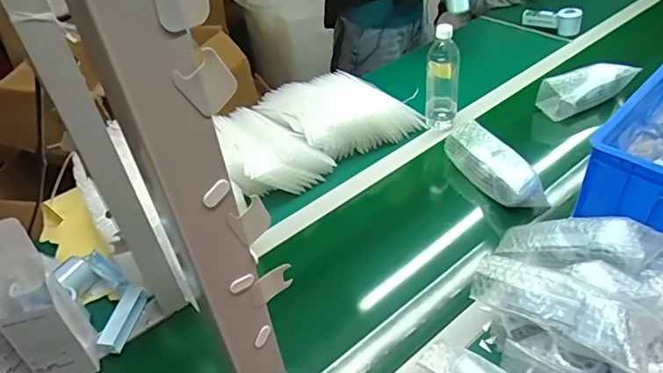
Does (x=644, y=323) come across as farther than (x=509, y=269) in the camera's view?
No

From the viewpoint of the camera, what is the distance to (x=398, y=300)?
1257 mm

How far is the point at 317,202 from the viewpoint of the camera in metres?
1.021

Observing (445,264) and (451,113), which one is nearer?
(451,113)

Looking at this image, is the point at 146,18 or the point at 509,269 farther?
the point at 509,269

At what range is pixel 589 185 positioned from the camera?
796 mm

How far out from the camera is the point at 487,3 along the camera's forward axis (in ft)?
4.993

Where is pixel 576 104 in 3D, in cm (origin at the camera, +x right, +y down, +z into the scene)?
(51.9, -17.4, 106.3)

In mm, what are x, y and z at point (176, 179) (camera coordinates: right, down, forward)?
(-81, -4, 260)

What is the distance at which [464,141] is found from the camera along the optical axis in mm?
962

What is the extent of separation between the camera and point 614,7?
4.344 ft

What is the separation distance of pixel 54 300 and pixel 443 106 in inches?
31.54

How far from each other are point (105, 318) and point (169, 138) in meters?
0.653

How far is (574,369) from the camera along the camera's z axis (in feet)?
1.932

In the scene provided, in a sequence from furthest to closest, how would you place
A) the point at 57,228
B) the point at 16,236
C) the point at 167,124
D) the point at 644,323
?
1. the point at 57,228
2. the point at 16,236
3. the point at 644,323
4. the point at 167,124

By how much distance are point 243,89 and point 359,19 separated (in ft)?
1.714

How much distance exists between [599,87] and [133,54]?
1064 mm

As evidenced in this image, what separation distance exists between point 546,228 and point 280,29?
1361 mm

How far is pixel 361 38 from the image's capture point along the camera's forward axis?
1354 mm

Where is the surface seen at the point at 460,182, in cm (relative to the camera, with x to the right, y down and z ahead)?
(25.4, -0.8, 98.6)

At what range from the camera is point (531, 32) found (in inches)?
52.67

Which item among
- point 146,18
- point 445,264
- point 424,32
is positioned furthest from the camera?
point 424,32

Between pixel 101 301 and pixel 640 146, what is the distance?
92.1 cm
